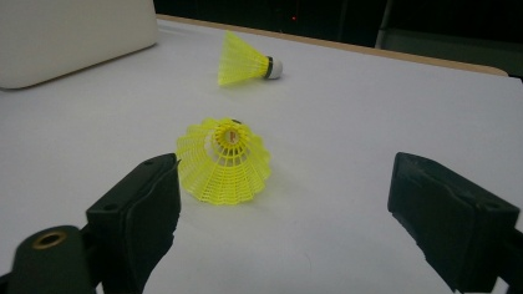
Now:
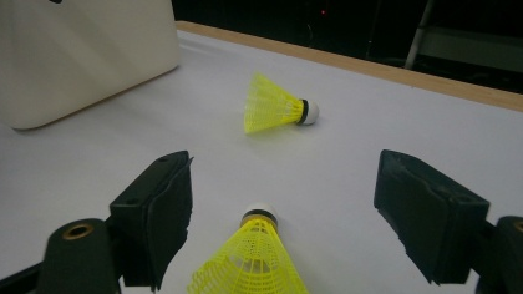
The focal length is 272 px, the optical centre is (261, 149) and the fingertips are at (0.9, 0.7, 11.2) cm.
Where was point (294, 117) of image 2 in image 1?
[261, 71]
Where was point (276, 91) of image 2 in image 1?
[244, 46]
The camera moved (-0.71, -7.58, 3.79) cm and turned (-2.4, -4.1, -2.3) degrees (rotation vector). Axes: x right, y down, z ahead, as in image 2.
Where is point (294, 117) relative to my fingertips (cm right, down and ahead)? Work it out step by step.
Match in image 1: (261, 71)
Lens distortion: small
Corrected for the turn = (261, 71) rotated by (2.4, 4.1, 2.3) degrees = (284, 59)
Disparity in y = 59 − 117 = -58 px
Pixels from centre = 59 − 149 = -90 px
Depth = (focal length × move down − pixels from centre × move ahead) / disparity = (272 × (-7.58) − (-90) × 3.79) / (-58) = (-2061.76 − (-341.1)) / (-58) = -1720.66 / (-58) = 29.7 cm
Right of the camera = (x − centre x) × depth / focal length = (294 − 261) × 29.7 / 272 = 3.6 cm
Down from the camera = (y − centre y) × depth / focal length = (117 − 149) × 29.7 / 272 = -3.5 cm
From the fingertips = (right, down, depth) − fingertips = (3.6, -3.5, 29.7) − (0.9, 0.7, 11.2) = (2.7, -4.2, 18.5) cm
Is that point where the fingertips would close? no
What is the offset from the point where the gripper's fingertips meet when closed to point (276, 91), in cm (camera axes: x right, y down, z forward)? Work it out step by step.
Match in image 1: (244, 46)
Lens distortion: small
Corrected for the turn = (244, 46) rotated by (2.4, 4.1, 2.3) degrees = (268, 33)
Disparity in y = 33 − 91 = -58 px
Pixels from centre = 33 − 149 = -116 px
Depth = (focal length × move down − pixels from centre × move ahead) / disparity = (272 × (-7.58) − (-116) × 3.79) / (-58) = (-2061.76 − (-439.64)) / (-58) = -1622.12 / (-58) = 28.0 cm
Right of the camera = (x − centre x) × depth / focal length = (276 − 261) × 28.0 / 272 = 1.5 cm
Down from the camera = (y − centre y) × depth / focal length = (91 − 149) × 28.0 / 272 = -6.0 cm
From the fingertips = (right, down, depth) − fingertips = (1.5, -6.0, 28.0) − (0.9, 0.7, 11.2) = (0.6, -6.7, 16.8) cm
Is that point where the fingertips would close? no
